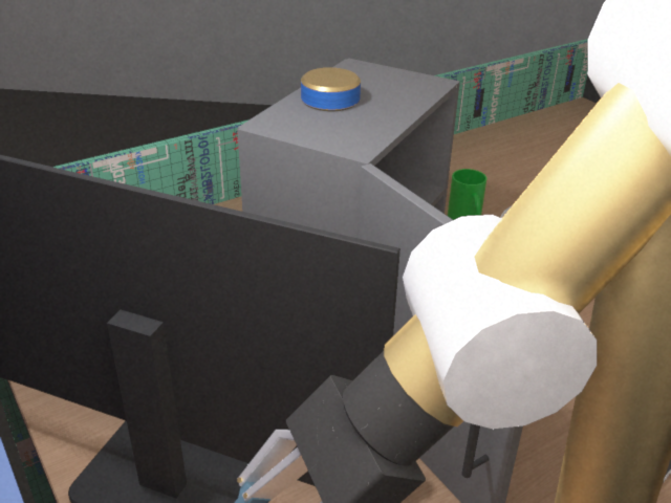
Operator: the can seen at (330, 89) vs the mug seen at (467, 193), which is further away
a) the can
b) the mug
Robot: b
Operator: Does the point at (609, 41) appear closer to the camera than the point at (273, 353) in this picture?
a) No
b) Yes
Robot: b
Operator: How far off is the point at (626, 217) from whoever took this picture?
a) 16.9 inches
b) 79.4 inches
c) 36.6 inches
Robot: a
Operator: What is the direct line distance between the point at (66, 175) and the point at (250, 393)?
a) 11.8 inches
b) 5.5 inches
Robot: a
